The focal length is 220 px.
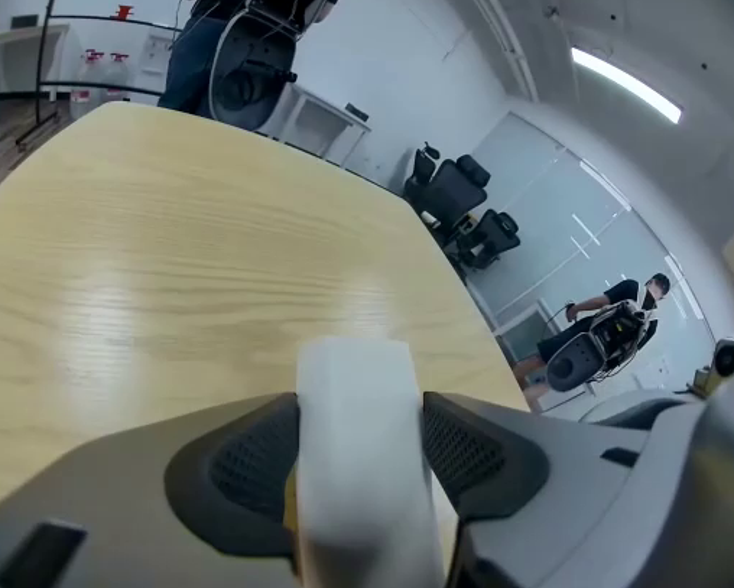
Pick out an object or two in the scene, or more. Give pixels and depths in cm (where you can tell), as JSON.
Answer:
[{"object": "case", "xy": [356, 486]}, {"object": "tabletop", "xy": [159, 283], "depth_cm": 10.2}]

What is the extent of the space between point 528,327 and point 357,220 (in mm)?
3296

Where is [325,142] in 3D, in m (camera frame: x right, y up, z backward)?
(-0.533, 1.990, -2.491)

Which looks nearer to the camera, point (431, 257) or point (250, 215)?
point (250, 215)

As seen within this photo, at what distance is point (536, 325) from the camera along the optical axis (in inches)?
100.57

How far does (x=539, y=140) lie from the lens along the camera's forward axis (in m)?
2.410

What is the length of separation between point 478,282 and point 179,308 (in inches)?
140.21

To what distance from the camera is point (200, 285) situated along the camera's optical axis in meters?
0.120

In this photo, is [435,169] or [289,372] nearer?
[289,372]

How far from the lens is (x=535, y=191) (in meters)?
2.548

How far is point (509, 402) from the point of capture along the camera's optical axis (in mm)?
265

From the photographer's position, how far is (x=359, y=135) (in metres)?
2.545

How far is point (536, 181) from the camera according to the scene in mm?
2521

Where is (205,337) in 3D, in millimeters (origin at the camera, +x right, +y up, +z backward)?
(-91, -25, -106)

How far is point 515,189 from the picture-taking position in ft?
9.029

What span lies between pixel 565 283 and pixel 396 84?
3.356 metres

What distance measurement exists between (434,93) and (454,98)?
14.90 inches

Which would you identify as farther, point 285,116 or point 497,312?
point 497,312
